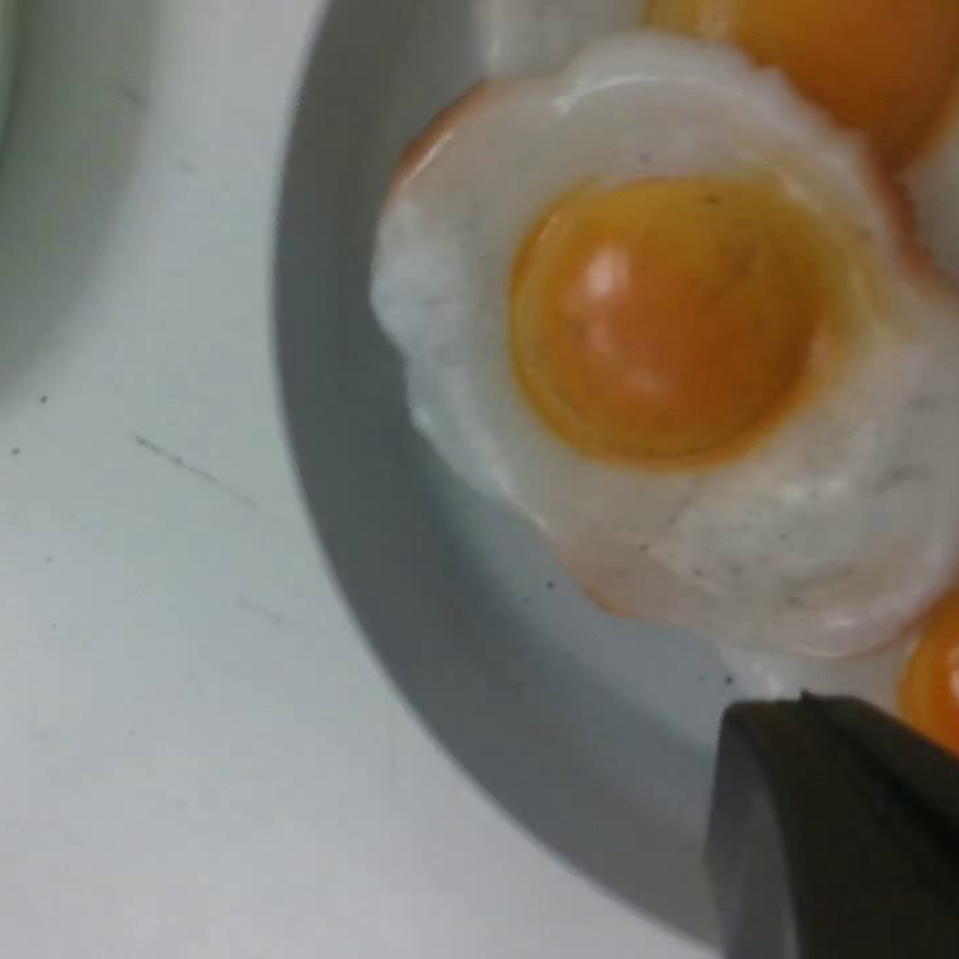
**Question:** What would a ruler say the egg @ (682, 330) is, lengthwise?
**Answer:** 9.4 cm

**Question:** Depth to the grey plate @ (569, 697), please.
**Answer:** 18.7 cm

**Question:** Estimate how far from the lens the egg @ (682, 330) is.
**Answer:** 15.3 cm

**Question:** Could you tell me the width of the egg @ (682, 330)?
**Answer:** 6.4 cm

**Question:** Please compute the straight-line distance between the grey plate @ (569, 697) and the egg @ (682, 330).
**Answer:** 6.2 cm

